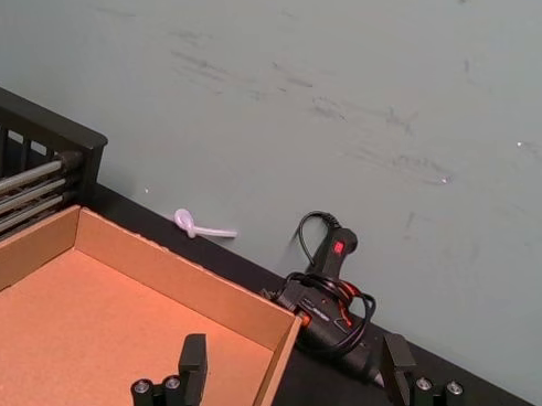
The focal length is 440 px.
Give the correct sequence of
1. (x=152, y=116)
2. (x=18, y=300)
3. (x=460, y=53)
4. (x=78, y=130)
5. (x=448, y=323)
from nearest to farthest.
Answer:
(x=18, y=300) → (x=460, y=53) → (x=78, y=130) → (x=448, y=323) → (x=152, y=116)

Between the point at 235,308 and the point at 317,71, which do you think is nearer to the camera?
the point at 235,308

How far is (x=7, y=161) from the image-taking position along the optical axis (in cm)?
38.0

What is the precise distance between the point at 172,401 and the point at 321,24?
310 mm

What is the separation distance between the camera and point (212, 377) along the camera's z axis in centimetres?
29.6

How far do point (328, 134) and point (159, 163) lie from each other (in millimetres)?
179

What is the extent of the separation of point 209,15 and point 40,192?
206 mm

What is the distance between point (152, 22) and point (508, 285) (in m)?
0.398

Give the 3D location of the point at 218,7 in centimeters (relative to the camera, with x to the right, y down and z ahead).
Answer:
(-4.6, -17.0, 38.2)

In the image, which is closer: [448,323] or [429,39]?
[429,39]

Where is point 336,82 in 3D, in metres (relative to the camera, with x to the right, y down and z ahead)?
(0.055, -0.102, 0.369)

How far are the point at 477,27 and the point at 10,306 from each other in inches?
15.26

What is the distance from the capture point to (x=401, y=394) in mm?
155

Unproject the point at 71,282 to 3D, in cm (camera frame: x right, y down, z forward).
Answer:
(-15.1, 6.1, 32.9)

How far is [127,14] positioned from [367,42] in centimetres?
22.4

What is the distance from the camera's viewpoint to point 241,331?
0.341m

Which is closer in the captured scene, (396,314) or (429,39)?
(429,39)

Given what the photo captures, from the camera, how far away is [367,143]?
377mm

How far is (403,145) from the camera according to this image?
367 mm

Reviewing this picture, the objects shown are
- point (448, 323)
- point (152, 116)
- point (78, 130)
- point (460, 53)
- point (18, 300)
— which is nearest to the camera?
point (18, 300)

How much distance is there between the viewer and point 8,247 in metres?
0.287

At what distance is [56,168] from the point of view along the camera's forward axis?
12.56 inches

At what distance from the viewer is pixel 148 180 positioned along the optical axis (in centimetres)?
46.1
